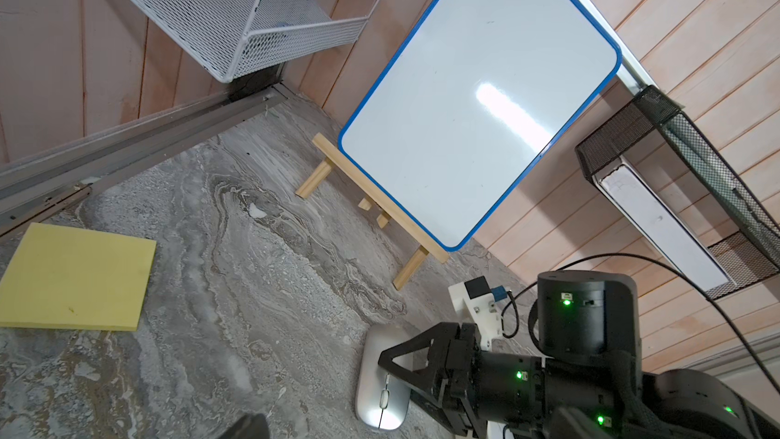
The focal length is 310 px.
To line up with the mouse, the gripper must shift left.
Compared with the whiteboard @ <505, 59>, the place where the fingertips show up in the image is lower.
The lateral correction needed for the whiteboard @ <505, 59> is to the right.
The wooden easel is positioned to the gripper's left.
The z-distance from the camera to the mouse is 0.309m.
